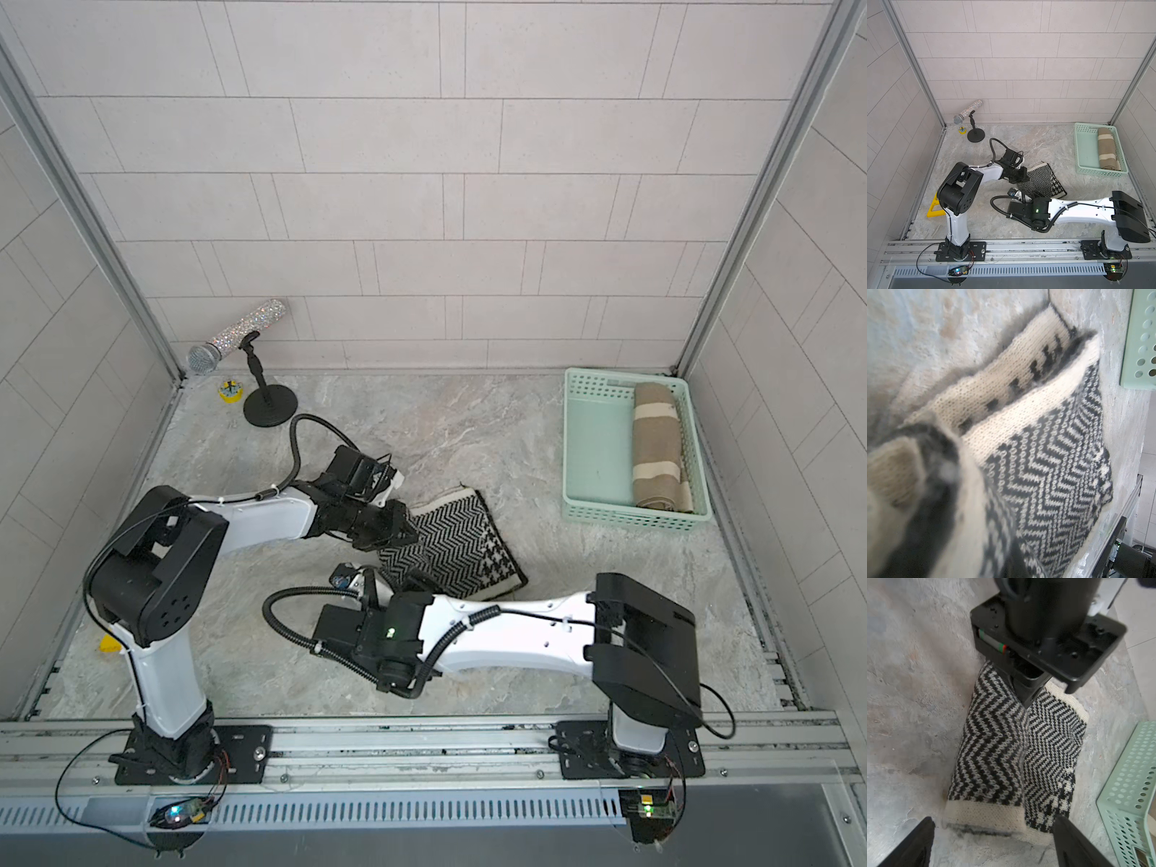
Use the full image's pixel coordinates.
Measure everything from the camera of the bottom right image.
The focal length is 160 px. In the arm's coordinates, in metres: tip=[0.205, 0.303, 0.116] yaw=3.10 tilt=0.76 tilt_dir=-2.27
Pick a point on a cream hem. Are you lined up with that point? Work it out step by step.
Cream hem: pixel (985, 812)
Where the gripper would land if lowered vertically: (976, 801)
Error right in the picture ≈ 0.005 m
Error up in the picture ≈ -0.007 m
Picture right, in the arm's axes = (cos(yaw), sin(yaw)) = (cos(3.10), sin(3.10)) = (-0.999, 0.042)
Picture up, in the arm's axes = (-sin(yaw), cos(yaw)) = (-0.042, -0.999)
Move = error right × picture right + error up × picture up = 0.005 × (-0.999, 0.042) + (-0.007) × (-0.042, -0.999) = (-0.005, 0.007) m
Target = tip + move = (0.205, 0.303) + (-0.005, 0.007) = (0.200, 0.310) m
Distance to move = √((-0.005)² + 0.007²) = 0.009 m
Lined up (within 0.02 m)? 0.009 < 0.02, so yes
